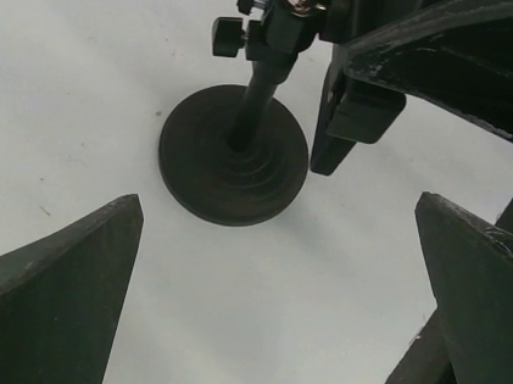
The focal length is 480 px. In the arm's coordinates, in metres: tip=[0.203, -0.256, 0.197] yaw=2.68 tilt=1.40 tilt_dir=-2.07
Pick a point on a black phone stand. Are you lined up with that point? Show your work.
Black phone stand: at (233, 161)
Going straight down, the gripper lands at: (211, 303)
Error right in the image ≈ 0.007 m
Error up in the image ≈ 0.095 m
Image right, in the arm's axes = (cos(yaw), sin(yaw)) = (cos(2.68), sin(2.68)) = (-0.895, 0.445)
Image up, in the arm's axes = (-sin(yaw), cos(yaw)) = (-0.445, -0.895)
Move = error right · image right + error up · image up = 0.007 · (-0.895, 0.445) + 0.095 · (-0.445, -0.895) = (-0.049, -0.082) m
Goal = tip + move = (0.203, -0.256) + (-0.049, -0.082) = (0.154, -0.338) m
Length of the move = √((-0.049)² + (-0.082)²) = 0.096 m
Lined up (within 0.02 m)? 0.096 ≥ 0.02, so no
